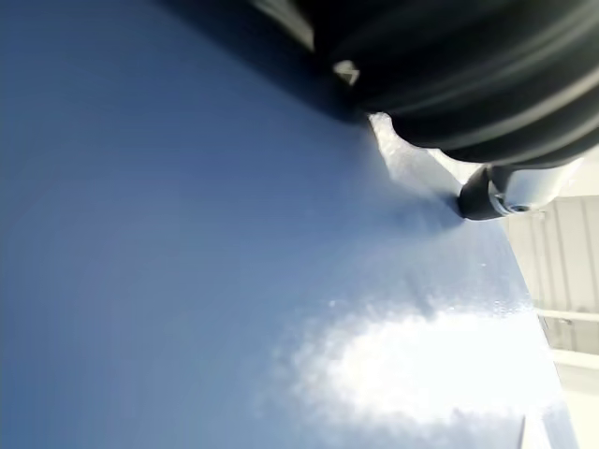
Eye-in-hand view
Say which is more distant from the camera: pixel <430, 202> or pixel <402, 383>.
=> Looks like pixel <430, 202>.
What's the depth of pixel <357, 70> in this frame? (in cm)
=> 6.3 cm, roughly.
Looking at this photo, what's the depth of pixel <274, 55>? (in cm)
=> Roughly 6.2 cm.
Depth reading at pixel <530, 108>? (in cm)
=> Depth: 4.9 cm.
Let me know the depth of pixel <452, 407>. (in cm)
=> Roughly 7.3 cm.
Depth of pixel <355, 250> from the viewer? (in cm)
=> Maybe 6.4 cm.
